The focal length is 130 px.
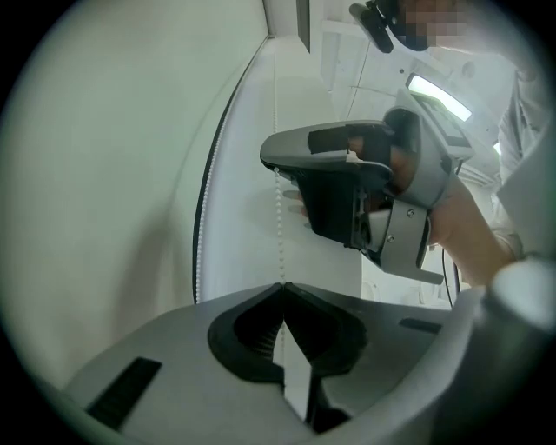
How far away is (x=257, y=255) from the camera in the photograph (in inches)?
6.52

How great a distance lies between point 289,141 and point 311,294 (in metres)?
0.121

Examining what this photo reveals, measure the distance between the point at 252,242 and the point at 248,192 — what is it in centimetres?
7.1

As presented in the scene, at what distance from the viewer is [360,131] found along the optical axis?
9.0 centimetres

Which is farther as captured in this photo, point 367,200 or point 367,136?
point 367,200

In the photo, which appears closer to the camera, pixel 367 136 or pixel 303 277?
pixel 367 136

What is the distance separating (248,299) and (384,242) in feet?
0.374

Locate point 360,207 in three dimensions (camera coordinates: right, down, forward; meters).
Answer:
(0.085, -0.014, 0.122)

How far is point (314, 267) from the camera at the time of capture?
14.5cm

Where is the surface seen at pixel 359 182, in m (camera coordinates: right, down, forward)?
(0.075, -0.035, 0.109)

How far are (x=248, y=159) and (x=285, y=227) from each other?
0.403ft

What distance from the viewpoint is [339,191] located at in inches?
4.74

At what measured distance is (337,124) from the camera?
0.094m

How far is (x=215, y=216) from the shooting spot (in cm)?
18.1

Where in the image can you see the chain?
[279,234]

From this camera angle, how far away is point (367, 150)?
92mm

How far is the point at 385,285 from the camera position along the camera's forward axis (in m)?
1.272

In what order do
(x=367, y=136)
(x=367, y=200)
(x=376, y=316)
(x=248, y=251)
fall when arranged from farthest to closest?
1. (x=248, y=251)
2. (x=367, y=200)
3. (x=367, y=136)
4. (x=376, y=316)
